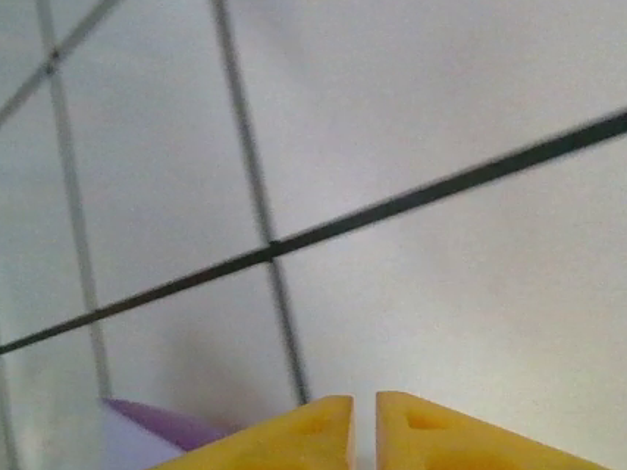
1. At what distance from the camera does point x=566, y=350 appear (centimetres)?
9.7 centimetres
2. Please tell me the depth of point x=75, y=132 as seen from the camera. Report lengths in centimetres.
21.7 centimetres
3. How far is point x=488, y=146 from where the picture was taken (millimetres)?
105 millimetres
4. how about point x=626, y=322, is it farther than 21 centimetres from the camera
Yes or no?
No
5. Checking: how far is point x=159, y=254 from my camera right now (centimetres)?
18.2 centimetres
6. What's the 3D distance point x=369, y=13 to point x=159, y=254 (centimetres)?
10.0 centimetres
